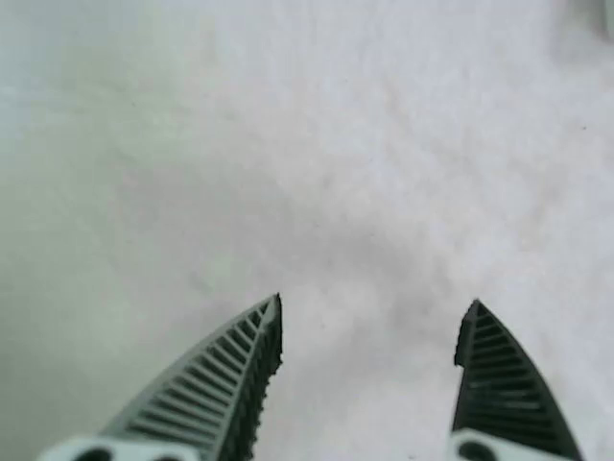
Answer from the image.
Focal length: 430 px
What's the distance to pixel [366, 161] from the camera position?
12.9 cm
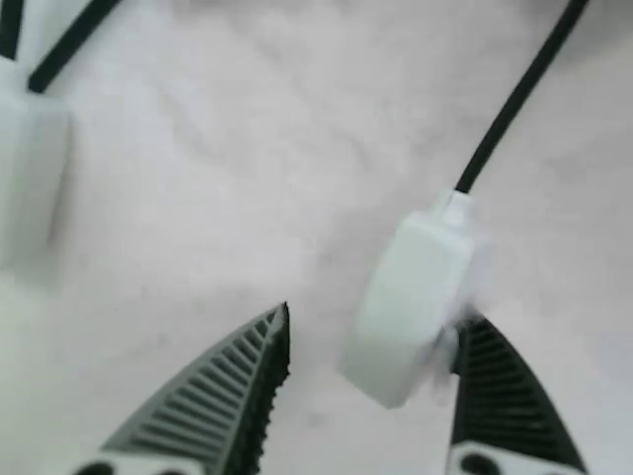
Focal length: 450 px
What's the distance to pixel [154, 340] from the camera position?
14.4 cm
